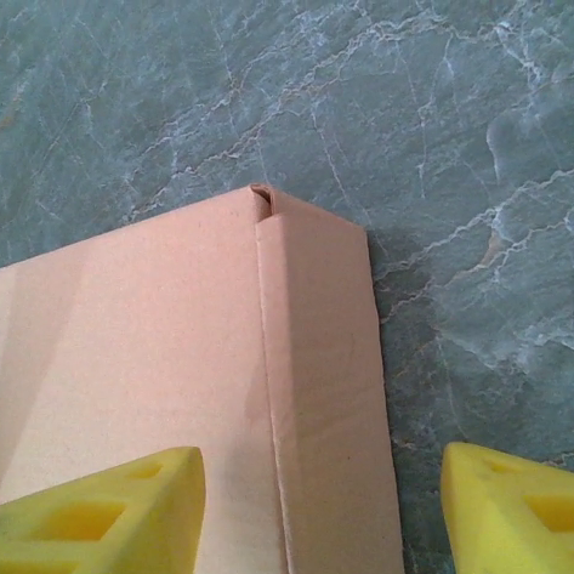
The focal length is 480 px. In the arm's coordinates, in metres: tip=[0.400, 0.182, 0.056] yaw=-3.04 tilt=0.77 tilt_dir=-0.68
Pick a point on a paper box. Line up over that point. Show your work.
Paper box: at (212, 324)
Spot straight below the gripper: (332, 460)
Error right in the picture ≈ -0.024 m
Error up in the picture ≈ 0.028 m
Picture right, in the arm's axes = (cos(yaw), sin(yaw)) = (cos(-3.04), sin(-3.04)) = (-0.995, -0.101)
Picture up, in the arm's axes = (-sin(yaw), cos(yaw)) = (0.101, -0.995)
Move = error right × picture right + error up × picture up = -0.024 × (-0.995, -0.101) + 0.028 × (0.101, -0.995) = (0.027, -0.025) m
Goal = tip + move = (0.400, 0.182) + (0.027, -0.025) = (0.427, 0.157) m
Distance to move = √(0.027² + (-0.025)²) = 0.037 m
Already lined up (within 0.02 m)? 0.037 ≥ 0.02, so no
